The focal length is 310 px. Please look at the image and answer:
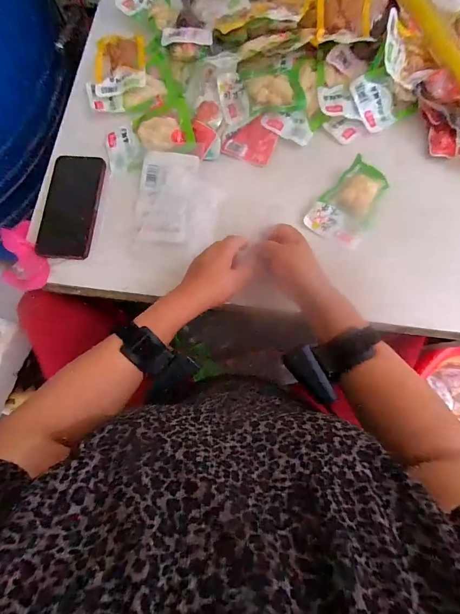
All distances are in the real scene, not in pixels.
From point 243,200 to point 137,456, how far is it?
1.223 ft

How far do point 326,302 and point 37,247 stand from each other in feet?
1.320

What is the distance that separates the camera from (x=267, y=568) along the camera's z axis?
14.2 centimetres

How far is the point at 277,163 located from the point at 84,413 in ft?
1.392

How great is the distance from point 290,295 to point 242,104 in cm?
32.3

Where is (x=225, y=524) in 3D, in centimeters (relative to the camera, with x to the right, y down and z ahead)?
(-0.2, 11.1, 15.9)

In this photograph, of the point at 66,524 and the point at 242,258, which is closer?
the point at 66,524

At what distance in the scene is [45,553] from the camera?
0.472 ft

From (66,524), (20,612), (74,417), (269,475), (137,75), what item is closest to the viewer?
(20,612)

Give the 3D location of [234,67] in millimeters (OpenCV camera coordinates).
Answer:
(7, -362, 474)

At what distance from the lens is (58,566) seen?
0.462 ft

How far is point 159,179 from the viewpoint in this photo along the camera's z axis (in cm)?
46.4

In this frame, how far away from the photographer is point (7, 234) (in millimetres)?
441

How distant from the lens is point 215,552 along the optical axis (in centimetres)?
15.1

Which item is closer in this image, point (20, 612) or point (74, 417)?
point (20, 612)

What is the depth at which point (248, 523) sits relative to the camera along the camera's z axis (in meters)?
0.161

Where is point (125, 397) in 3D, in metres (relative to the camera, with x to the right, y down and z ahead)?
(-0.106, 0.092, 0.319)

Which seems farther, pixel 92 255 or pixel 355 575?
pixel 92 255

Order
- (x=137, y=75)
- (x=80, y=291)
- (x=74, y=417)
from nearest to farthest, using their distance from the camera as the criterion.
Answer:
1. (x=74, y=417)
2. (x=80, y=291)
3. (x=137, y=75)

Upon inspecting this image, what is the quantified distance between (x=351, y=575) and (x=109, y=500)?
12.6 centimetres

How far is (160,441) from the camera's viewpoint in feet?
0.684

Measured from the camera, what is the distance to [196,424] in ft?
0.752

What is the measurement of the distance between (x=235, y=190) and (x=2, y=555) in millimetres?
446
